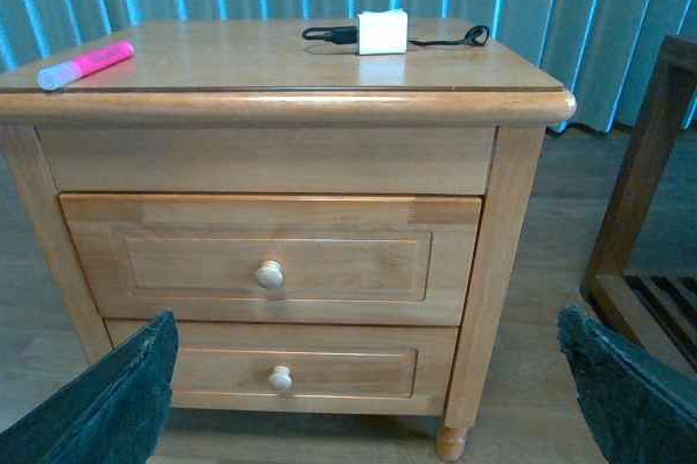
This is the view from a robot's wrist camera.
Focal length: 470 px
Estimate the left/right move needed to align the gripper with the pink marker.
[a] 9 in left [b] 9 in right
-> a
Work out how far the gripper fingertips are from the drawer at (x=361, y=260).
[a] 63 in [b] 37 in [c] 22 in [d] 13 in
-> d
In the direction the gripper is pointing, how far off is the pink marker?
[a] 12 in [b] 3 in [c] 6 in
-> a
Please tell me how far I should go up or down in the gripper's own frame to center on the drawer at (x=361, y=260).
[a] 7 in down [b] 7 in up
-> a
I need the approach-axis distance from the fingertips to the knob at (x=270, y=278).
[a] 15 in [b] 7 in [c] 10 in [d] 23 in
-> c
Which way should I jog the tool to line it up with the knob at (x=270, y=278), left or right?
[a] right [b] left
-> b
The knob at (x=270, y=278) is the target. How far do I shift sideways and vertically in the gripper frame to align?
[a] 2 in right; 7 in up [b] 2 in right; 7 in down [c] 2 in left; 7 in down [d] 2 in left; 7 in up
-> c
